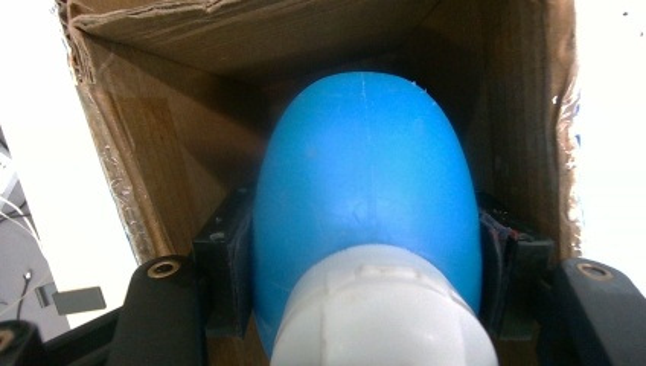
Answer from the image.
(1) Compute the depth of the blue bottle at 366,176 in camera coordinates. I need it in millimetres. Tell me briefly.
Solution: Estimated at 73 mm.
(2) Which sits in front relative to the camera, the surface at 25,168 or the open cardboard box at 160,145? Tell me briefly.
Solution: The open cardboard box at 160,145, it seems.
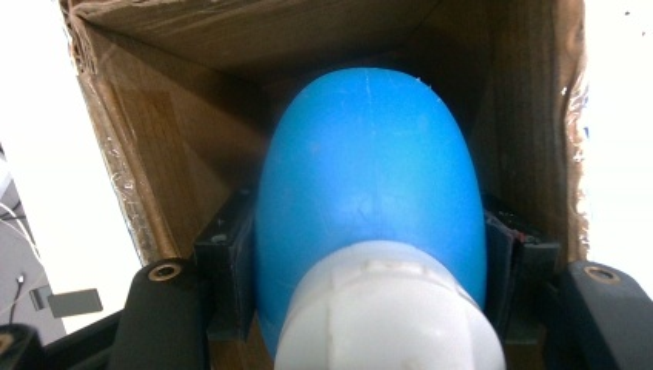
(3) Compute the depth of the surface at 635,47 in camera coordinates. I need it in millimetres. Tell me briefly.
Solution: Estimated at 212 mm.
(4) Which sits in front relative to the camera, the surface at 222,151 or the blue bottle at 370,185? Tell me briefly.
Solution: The blue bottle at 370,185, it seems.
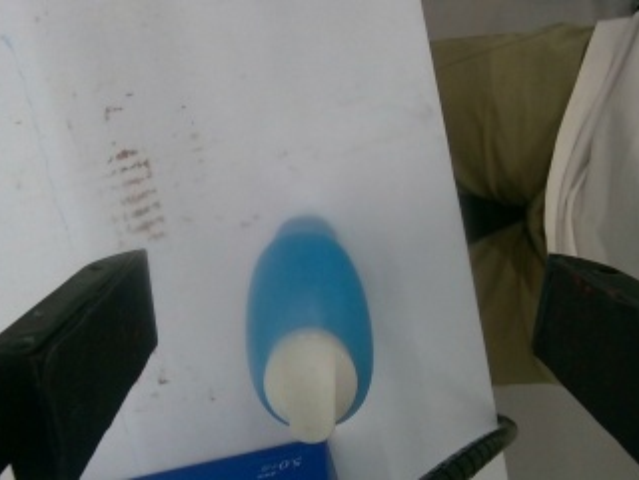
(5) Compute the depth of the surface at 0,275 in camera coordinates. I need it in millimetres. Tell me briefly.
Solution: Estimated at 325 mm.
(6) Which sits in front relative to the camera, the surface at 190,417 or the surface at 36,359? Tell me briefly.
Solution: The surface at 36,359, it seems.
